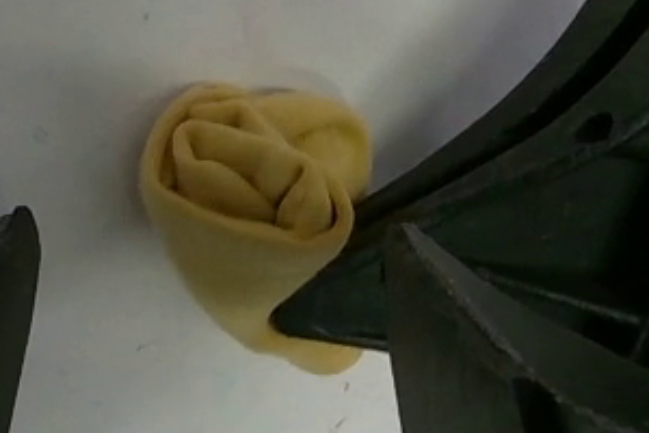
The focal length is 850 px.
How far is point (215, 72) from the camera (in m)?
0.187
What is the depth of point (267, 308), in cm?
18.9
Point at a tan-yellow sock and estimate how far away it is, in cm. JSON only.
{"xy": [254, 176], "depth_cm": 17.6}
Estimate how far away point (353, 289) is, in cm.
19.1
